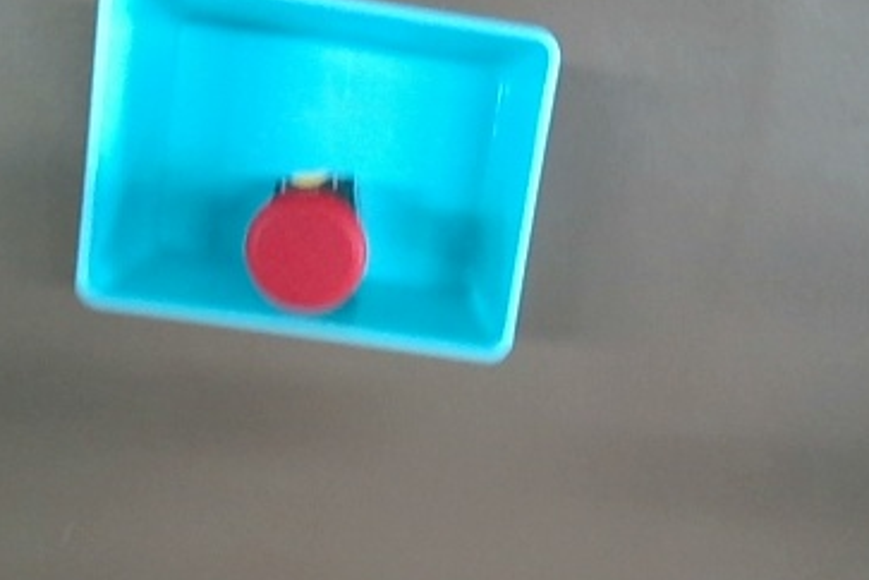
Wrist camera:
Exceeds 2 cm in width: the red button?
Yes.
